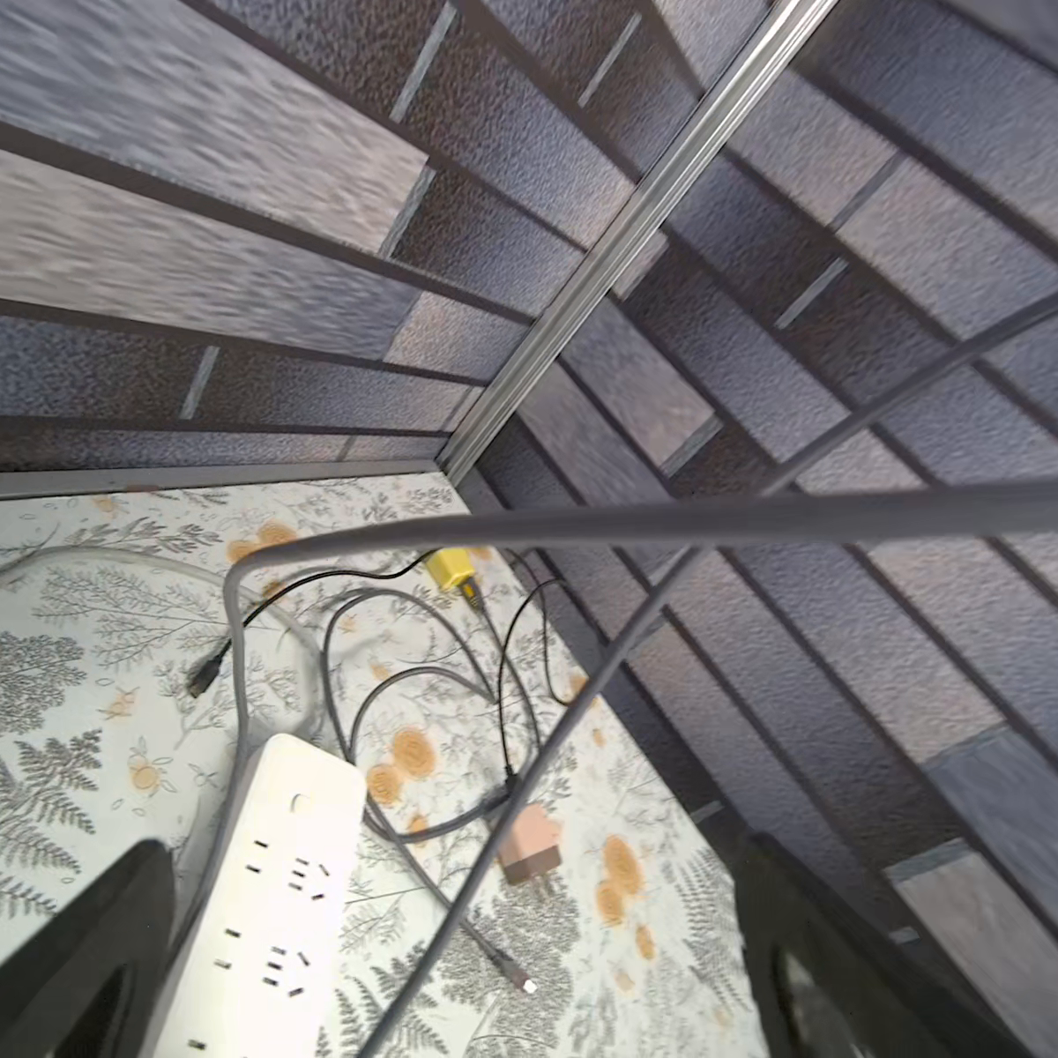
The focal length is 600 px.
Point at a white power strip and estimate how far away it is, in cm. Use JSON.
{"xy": [246, 994], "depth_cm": 28.0}
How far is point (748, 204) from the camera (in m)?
0.60
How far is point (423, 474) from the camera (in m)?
0.74
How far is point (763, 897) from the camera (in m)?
0.08
